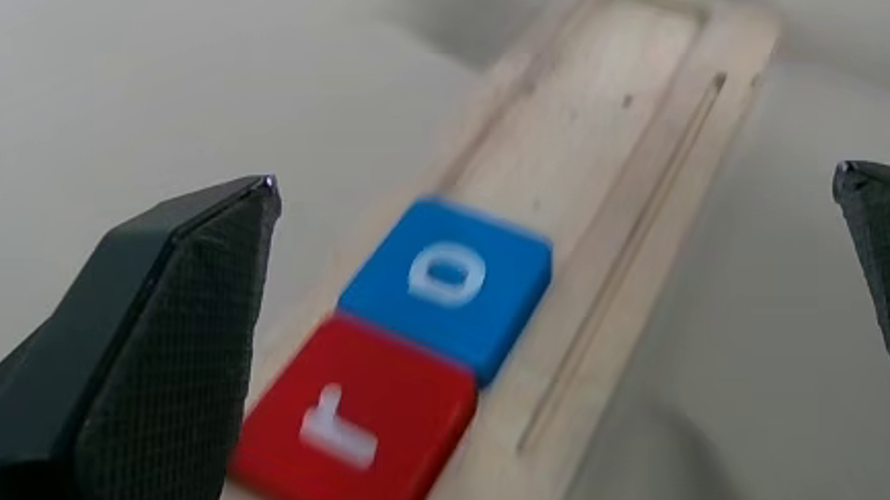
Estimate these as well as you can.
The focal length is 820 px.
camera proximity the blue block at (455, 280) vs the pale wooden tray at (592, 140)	the blue block
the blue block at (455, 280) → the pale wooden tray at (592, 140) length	0.054 meters
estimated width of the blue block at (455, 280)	0.032 meters
